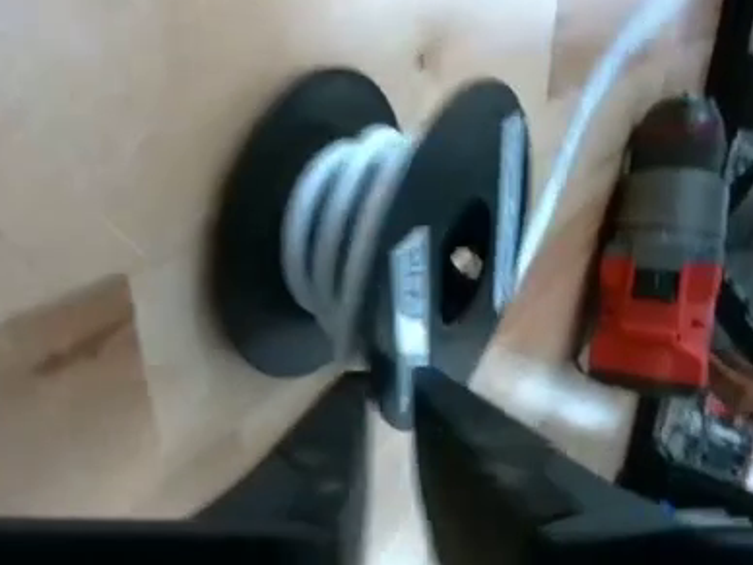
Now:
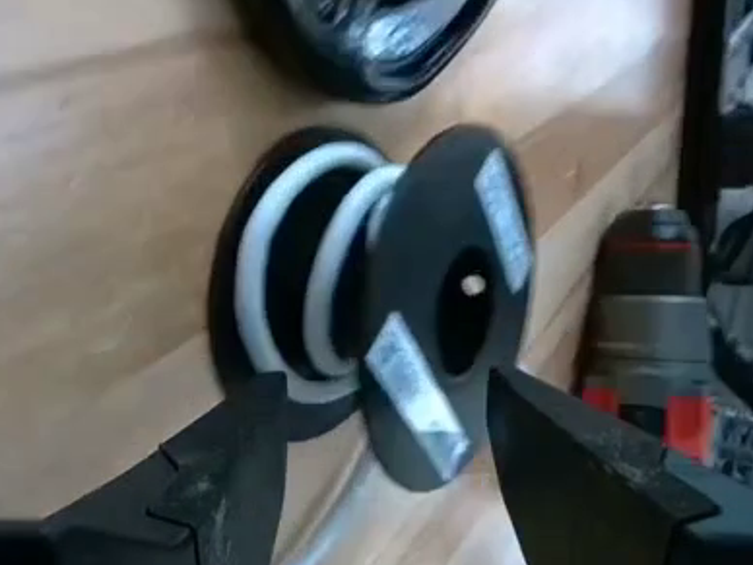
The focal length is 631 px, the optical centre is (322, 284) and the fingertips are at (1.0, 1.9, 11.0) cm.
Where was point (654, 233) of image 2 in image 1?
[687, 117]
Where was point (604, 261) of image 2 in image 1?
[634, 147]
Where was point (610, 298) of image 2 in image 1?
[636, 175]
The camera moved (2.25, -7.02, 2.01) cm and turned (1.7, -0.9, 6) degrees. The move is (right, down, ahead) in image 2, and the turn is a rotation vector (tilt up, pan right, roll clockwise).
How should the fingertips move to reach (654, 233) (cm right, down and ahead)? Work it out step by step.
Match in image 1: (687, 117)
Lens distortion: small
Corrected for the turn = (687, 117) rotated by (-1.7, 0.9, -6) degrees = (679, 98)
Disparity in y = 98 - 233 = -135 px
Pixels from centre = 98 - 284 = -186 px
Depth = (focal length · move down - pixels from centre · move ahead) / disparity = (631 · (-7.02) - (-186) · 2.01) / (-135) = (-4429.62 - (-373.86)) / (-135) = -4055.76 / (-135) = 30.0 cm
Right of the camera ≈ 15.9 cm
Down from the camera ≈ -2.4 cm
From the fingertips = (right, down, depth) - fingertips = (15.9, -2.4, 30.0) - (1.0, 1.9, 11.0) = (14.9, -4.3, 19.0) cm
Would the fingertips close on that exact spot? no
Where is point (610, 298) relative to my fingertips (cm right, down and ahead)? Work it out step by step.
Match in image 1: (636, 175)
Lens distortion: small
Corrected for the turn = (636, 175) rotated by (-1.7, 0.9, -6) degrees = (634, 161)
Disparity in y = 161 - 298 = -137 px
Pixels from centre = 161 - 284 = -123 px
Depth = (focal length · move down - pixels from centre · move ahead) / disparity = (631 · (-7.02) - (-123) · 2.01) / (-137) = (-4429.62 - (-247.23)) / (-137) = -4182.39 / (-137) = 30.5 cm
Right of the camera = (x - centre x) · depth / focal length = (610 - 322) · 30.5 / 631 = 13.9 cm
Down from the camera = (y - centre y) · depth / focal length = (298 - 284) · 30.5 / 631 = 0.7 cm
From the fingertips = (right, down, depth) - fingertips = (13.9, 0.7, 30.5) - (1.0, 1.9, 11.0) = (12.9, -1.2, 19.5) cm
Would the fingertips close on that exact spot? no
